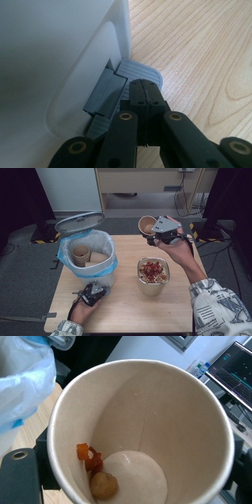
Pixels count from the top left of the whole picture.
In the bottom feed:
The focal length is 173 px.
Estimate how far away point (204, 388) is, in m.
0.082
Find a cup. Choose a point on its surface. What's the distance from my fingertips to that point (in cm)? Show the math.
Where the fingertips would meet: pixel (129, 418), depth ≈ 11.2 cm
Cup: pixel (169, 412), depth ≈ 11.0 cm
Forward = object depth - fingertip depth = 11.0 - 11.2 = -0.2 cm
Right of the fingertips ≈ 2.6 cm
Down from the fingertips ≈ -0.4 cm
Total distance = √(forward² + right² + down²) = √((-0.2)² + 2.6² + (-0.4)²) = 2.6 cm
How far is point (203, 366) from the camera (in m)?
1.384
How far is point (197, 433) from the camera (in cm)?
8.9
